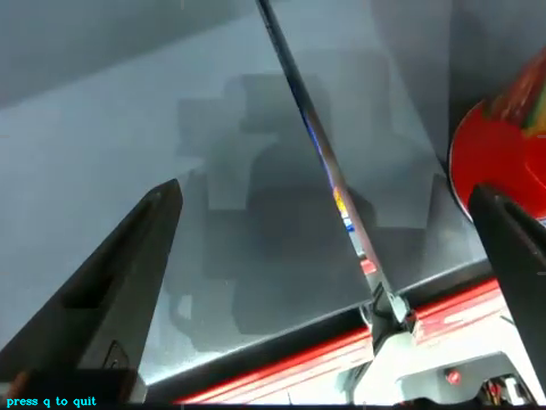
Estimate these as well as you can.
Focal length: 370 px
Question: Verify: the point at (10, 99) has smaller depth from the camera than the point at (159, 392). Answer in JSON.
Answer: {"estimate": false}

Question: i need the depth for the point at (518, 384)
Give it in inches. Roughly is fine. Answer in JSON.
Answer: {"estimate_in": 31}

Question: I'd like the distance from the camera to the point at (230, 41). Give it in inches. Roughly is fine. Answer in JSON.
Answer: {"estimate_in": 7}

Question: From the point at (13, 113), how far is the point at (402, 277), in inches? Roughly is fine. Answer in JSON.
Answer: {"estimate_in": 7}

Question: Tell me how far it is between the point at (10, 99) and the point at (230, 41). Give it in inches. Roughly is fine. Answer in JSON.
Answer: {"estimate_in": 4}

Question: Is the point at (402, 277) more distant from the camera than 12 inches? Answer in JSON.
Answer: {"estimate": false}

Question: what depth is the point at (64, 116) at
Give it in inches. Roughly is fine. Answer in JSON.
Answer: {"estimate_in": 7}

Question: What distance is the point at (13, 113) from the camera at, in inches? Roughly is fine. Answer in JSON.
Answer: {"estimate_in": 7}

